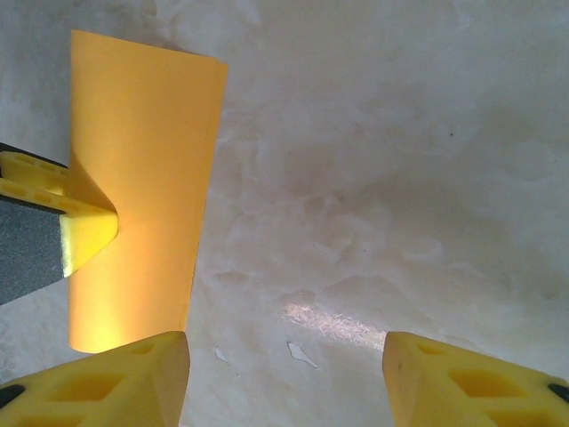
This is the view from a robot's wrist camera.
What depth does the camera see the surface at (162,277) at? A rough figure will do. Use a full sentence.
The camera is separated from the surface at (162,277) by 8 inches.
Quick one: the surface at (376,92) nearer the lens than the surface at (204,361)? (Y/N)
Y
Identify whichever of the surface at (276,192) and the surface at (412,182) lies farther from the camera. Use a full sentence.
Comparing the surface at (412,182) and the surface at (276,192), the more distant object is the surface at (276,192).
